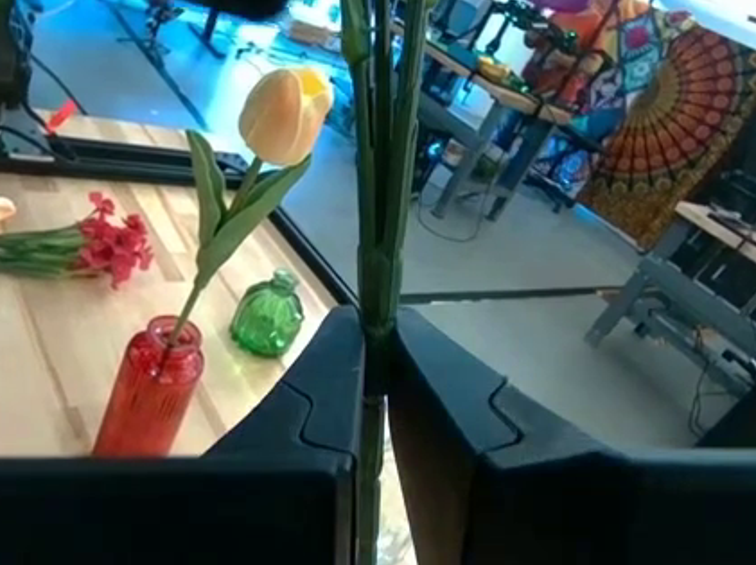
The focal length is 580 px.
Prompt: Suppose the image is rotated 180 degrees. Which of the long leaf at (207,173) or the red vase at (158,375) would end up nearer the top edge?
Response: The red vase.

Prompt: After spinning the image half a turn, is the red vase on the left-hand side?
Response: No.

